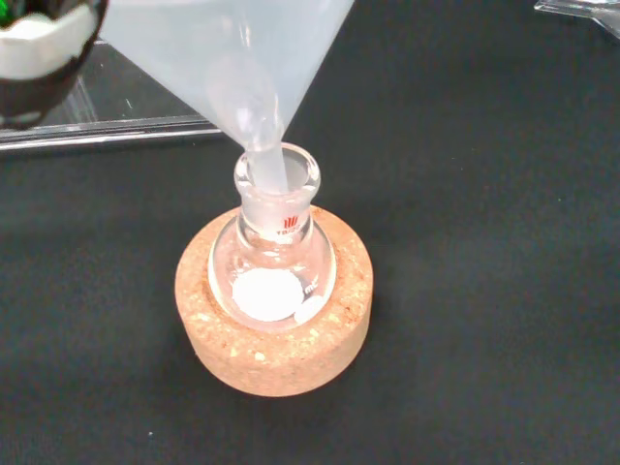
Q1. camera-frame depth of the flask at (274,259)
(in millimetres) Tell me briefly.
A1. Close to 212 mm.

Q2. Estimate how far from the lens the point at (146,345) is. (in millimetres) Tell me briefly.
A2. About 248 mm from the camera.

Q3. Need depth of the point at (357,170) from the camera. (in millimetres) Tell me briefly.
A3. Around 309 mm.

